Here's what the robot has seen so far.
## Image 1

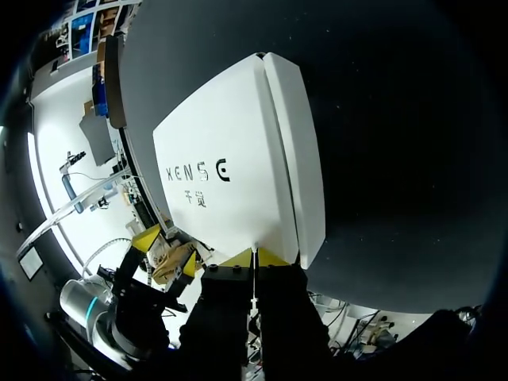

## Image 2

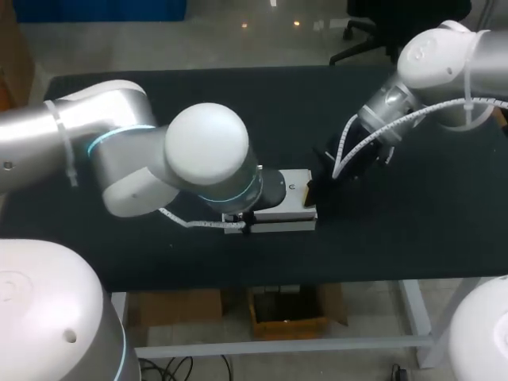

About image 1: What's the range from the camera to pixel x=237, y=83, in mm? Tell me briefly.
Around 72 mm.

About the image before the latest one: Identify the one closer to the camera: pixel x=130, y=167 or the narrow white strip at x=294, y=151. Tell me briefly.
The narrow white strip at x=294, y=151 is nearer the lens.

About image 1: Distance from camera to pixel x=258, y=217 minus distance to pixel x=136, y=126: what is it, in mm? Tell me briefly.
Something like -297 mm.

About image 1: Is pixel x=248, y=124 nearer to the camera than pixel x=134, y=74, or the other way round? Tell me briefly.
Pixel x=248, y=124 is in front.

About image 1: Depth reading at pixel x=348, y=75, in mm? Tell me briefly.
Maybe 70 mm.

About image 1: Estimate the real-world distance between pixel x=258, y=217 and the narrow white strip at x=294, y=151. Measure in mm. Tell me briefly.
That's roughly 42 mm.

